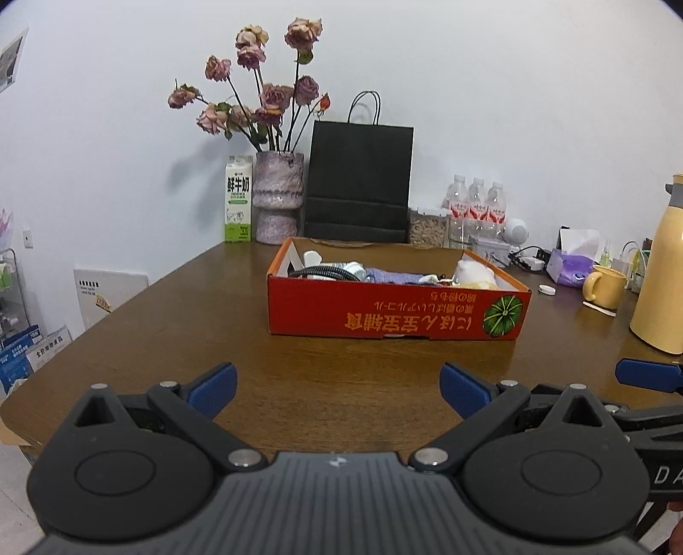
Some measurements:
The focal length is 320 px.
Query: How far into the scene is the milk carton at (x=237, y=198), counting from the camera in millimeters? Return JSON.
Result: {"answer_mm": 785}
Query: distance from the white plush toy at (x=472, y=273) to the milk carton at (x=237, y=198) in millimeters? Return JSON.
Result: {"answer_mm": 619}
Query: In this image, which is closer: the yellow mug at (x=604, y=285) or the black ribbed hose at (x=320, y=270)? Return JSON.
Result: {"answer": "black ribbed hose"}
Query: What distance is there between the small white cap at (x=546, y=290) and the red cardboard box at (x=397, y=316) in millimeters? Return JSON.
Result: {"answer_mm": 444}
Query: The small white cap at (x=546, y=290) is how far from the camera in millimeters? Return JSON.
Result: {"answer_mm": 583}
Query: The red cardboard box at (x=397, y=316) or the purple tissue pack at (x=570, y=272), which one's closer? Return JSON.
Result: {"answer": "red cardboard box"}
